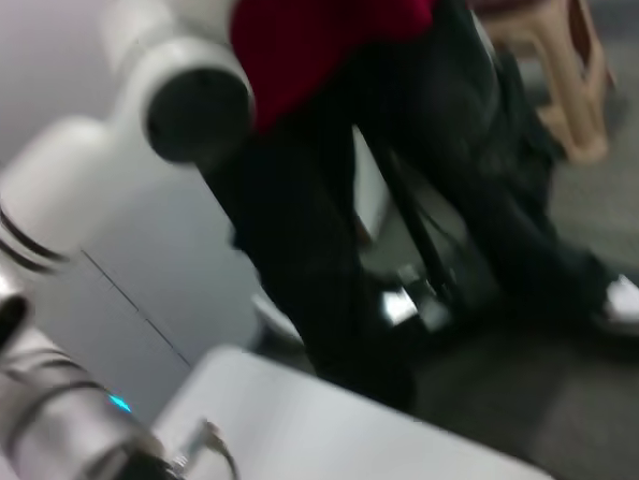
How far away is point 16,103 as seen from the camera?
107.5 cm

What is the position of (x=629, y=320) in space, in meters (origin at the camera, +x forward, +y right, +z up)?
(1.102, 0.510, -0.133)

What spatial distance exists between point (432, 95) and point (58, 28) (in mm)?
659

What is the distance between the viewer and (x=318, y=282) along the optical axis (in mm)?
955

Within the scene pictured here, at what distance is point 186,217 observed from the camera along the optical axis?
1.396m

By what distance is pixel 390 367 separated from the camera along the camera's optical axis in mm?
1113

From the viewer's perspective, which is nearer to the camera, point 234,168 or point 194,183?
point 234,168

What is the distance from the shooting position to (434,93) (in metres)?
0.883

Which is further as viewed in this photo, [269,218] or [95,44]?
[95,44]

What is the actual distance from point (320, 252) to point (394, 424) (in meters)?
0.372

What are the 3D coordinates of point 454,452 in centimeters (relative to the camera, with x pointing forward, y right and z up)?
(55.7, 11.3, -17.9)

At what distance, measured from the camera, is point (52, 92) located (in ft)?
3.665

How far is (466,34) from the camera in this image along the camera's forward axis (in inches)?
34.35

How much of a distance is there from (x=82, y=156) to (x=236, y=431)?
0.338 m

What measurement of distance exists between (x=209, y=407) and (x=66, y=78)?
707 mm

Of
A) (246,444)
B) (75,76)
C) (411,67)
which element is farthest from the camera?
(75,76)

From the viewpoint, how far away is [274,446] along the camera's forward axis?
637 millimetres

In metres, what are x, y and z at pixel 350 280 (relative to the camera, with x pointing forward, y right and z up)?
(0.985, 0.047, -0.062)

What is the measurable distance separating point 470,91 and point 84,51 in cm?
68.4

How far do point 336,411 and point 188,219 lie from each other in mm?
851

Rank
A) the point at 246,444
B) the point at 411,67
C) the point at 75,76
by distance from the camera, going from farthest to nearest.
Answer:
the point at 75,76
the point at 411,67
the point at 246,444

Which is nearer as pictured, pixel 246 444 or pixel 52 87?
pixel 246 444

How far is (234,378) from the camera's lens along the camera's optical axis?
722mm
